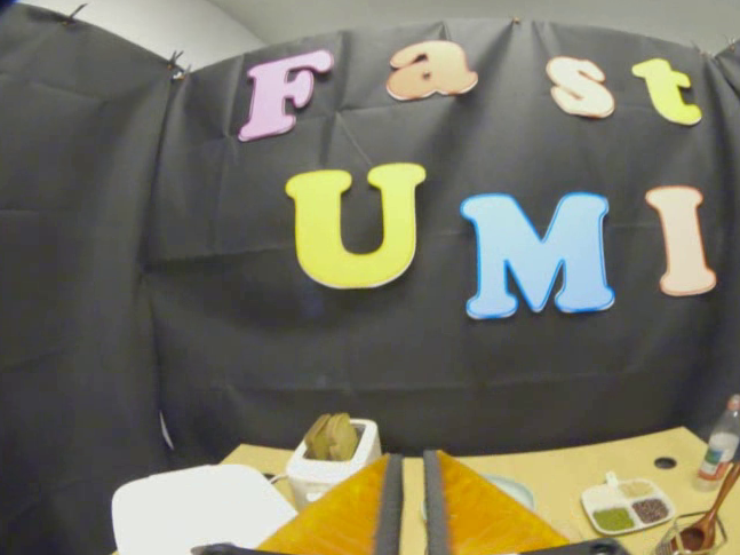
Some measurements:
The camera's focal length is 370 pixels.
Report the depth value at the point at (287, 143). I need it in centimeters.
Roughly 98.0 cm.
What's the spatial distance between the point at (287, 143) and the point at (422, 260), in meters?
Roughly 0.550 m.
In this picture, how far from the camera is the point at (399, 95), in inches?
Roughly 36.0 in.
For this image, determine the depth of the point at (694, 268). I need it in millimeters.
Roughly 629 mm.
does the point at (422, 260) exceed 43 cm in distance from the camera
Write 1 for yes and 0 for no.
1
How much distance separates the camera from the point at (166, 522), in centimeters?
Roughly 36.6 cm.
